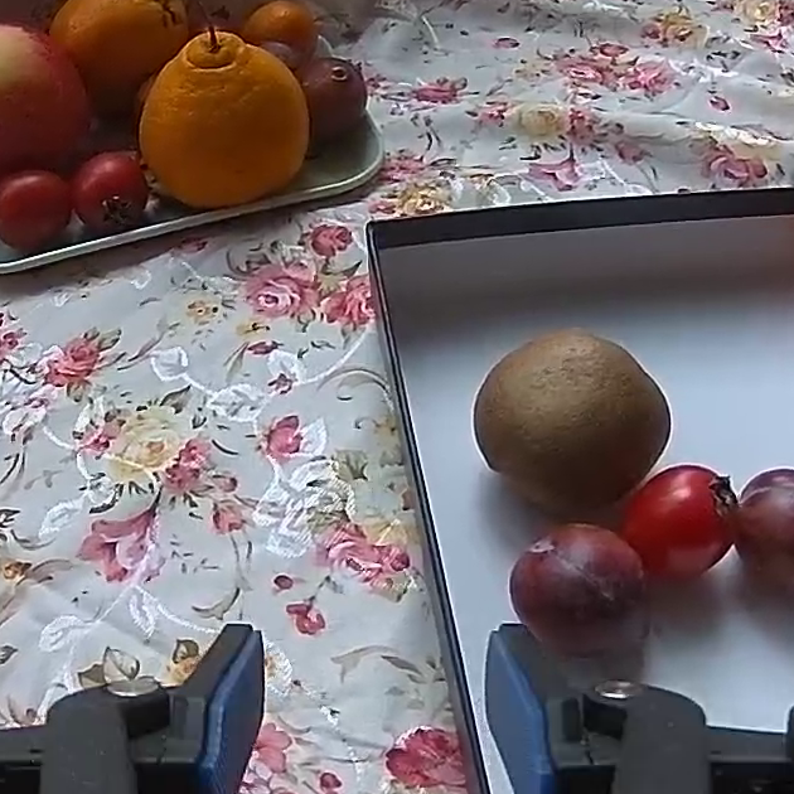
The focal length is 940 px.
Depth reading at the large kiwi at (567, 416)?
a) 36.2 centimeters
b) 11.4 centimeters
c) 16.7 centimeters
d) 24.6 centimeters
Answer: d
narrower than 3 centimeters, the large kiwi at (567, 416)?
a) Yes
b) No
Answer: b
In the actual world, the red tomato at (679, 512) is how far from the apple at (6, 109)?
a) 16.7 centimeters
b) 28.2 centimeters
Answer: b
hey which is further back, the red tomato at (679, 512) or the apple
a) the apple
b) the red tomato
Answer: a
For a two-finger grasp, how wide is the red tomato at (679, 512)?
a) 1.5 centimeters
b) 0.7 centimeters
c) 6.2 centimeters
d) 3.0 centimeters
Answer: d
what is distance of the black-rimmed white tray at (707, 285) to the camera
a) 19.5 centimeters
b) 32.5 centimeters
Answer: b
